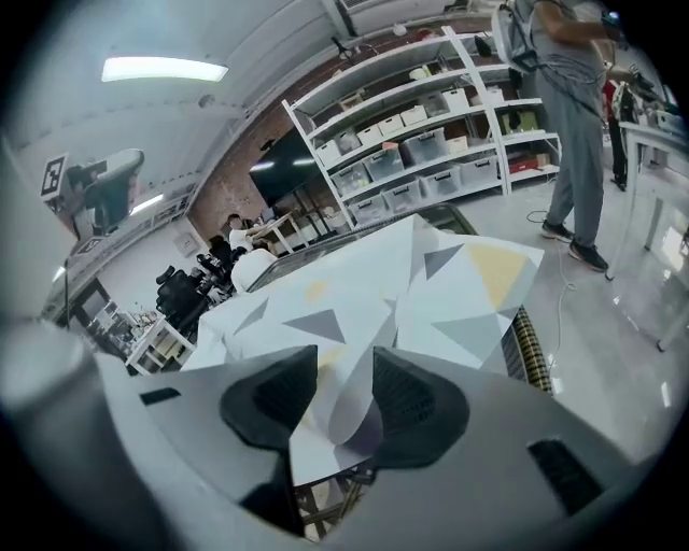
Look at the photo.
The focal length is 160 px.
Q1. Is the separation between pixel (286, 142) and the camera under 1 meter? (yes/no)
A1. No

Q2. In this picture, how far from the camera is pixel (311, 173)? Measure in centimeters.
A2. 197.7 centimeters

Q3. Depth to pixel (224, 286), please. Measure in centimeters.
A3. 326.2 centimeters

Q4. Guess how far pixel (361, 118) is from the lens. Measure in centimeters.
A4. 161.8 centimeters

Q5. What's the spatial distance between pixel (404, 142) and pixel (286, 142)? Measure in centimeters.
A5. 148.0 centimeters

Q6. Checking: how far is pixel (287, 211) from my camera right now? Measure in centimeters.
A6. 285.7 centimeters

